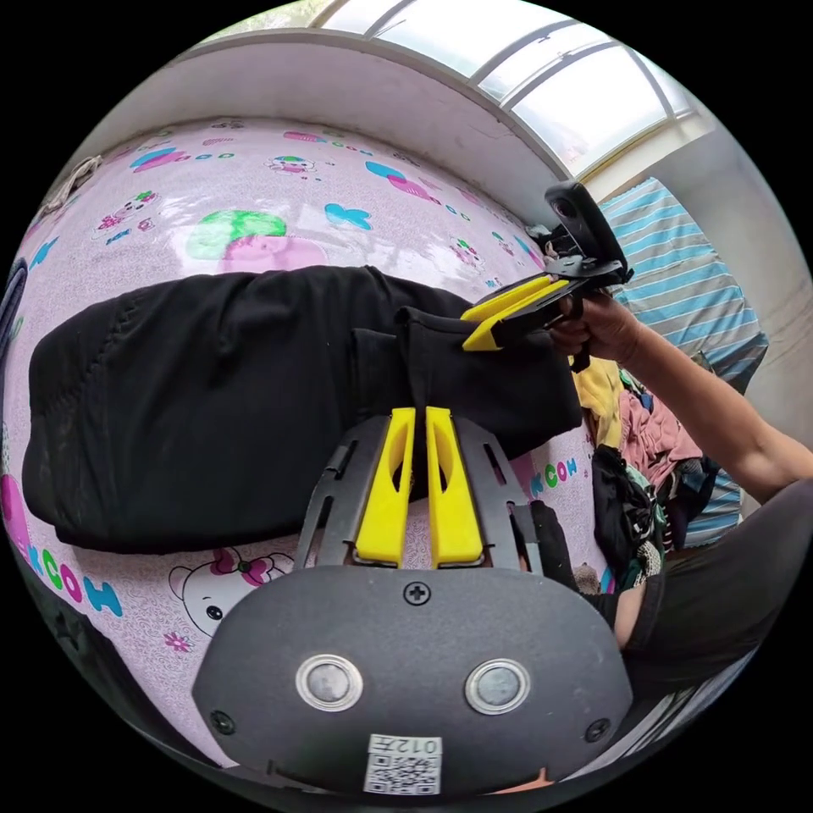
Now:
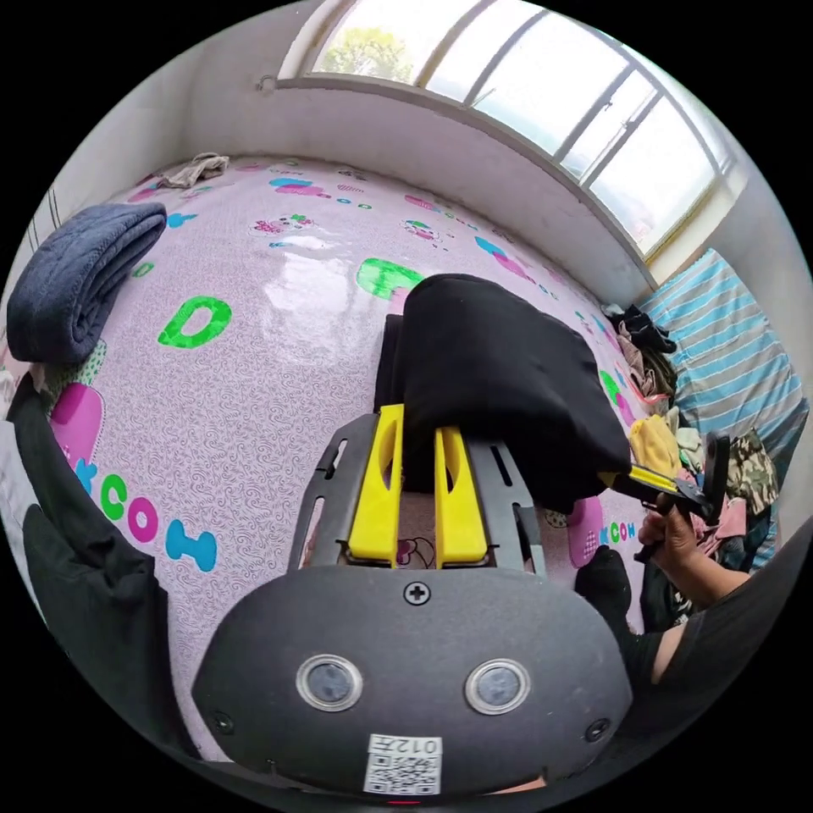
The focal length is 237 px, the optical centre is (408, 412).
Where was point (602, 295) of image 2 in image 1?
[526, 216]
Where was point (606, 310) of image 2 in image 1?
[531, 231]
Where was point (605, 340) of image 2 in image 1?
[530, 261]
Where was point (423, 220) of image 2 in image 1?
[298, 154]
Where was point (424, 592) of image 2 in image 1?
on the gripper
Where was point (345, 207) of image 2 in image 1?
[202, 164]
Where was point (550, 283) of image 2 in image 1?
[461, 204]
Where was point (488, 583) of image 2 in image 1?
on the gripper
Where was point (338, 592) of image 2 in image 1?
on the gripper
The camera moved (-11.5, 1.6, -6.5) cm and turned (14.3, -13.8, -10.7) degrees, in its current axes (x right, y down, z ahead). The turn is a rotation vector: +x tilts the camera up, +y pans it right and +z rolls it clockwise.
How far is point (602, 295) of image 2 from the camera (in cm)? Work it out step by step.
Same point in image 1: (526, 216)
Lens distortion: too large to triangulate
Depth by eye ~ 134.5 cm
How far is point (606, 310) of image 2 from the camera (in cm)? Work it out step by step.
Same point in image 1: (531, 231)
Lens distortion: too large to triangulate
Depth by eye ~ 124.2 cm
